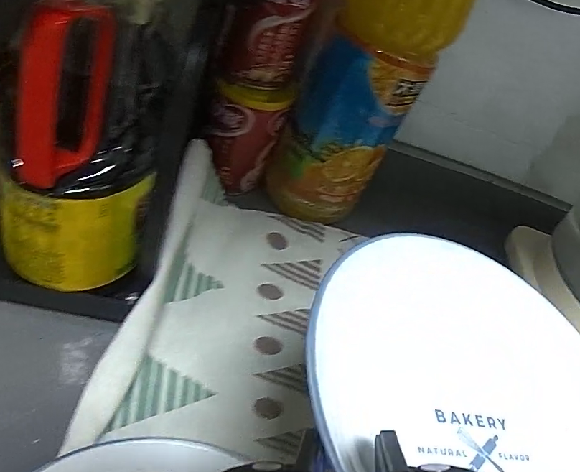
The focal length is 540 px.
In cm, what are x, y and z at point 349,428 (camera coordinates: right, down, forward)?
(1.7, 5.8, 15.3)

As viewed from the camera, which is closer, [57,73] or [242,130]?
[57,73]

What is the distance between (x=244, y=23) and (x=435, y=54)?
13.5cm

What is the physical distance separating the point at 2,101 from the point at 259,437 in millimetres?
250

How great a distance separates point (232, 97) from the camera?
0.393 metres

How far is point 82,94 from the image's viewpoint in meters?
0.249

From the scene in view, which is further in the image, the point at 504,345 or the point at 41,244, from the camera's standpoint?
the point at 41,244

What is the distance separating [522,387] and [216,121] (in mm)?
300

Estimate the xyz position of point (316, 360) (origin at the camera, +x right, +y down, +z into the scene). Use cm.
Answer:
(0.8, 3.7, 15.6)

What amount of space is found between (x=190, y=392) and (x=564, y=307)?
337 mm

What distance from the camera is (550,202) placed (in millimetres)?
551

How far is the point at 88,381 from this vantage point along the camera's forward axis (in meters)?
0.279

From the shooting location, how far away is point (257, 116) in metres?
0.401

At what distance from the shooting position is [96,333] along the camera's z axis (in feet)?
1.081

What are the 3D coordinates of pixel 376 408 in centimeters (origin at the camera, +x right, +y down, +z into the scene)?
(2.8, 5.7, 16.9)

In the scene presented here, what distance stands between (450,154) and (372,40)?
0.215 meters

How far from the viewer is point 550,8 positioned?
399mm

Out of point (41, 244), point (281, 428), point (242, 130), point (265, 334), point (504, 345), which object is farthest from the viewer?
point (242, 130)

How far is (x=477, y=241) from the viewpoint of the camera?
506 mm

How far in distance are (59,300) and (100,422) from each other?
0.292 feet

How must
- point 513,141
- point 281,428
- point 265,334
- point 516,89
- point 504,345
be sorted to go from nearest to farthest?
point 504,345 → point 281,428 → point 265,334 → point 516,89 → point 513,141

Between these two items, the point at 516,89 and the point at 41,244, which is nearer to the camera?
the point at 41,244

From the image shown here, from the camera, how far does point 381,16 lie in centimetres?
33.2
